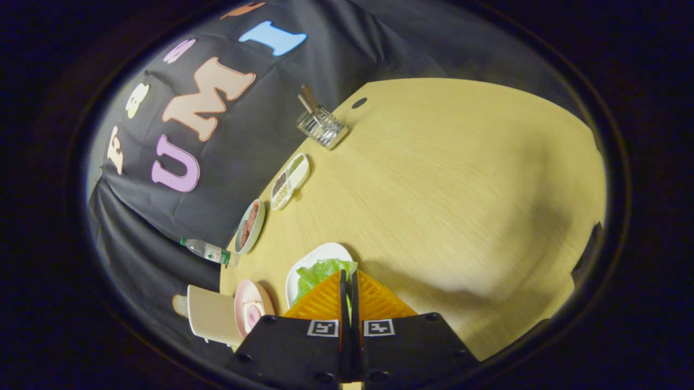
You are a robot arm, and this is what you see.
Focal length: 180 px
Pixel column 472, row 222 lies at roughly 12.8 centimeters from the camera.
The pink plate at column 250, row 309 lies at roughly 27.8 centimeters from the camera.
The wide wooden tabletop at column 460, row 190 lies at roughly 15.0 centimeters from the camera.
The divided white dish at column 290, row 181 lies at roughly 43.0 centimeters from the camera.
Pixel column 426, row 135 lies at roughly 21.6 centimeters from the camera.
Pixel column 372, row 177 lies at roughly 24.9 centimeters from the camera.
